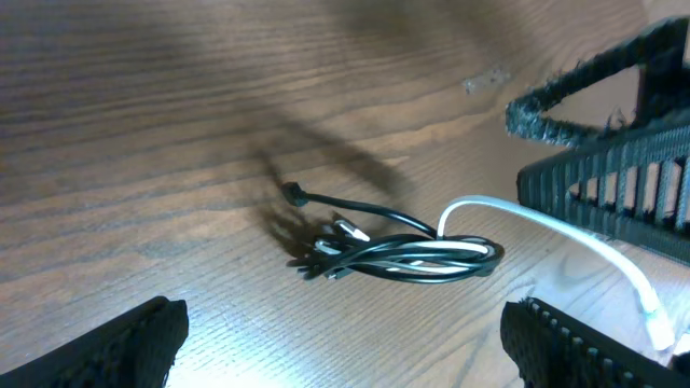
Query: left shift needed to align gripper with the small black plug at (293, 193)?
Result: yep
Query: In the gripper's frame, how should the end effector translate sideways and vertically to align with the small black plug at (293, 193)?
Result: left 3.7 centimeters, down 3.3 centimeters
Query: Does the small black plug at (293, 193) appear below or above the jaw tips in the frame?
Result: above
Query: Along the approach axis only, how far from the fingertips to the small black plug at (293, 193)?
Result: 14.6 centimeters
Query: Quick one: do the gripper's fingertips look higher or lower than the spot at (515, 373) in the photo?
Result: higher
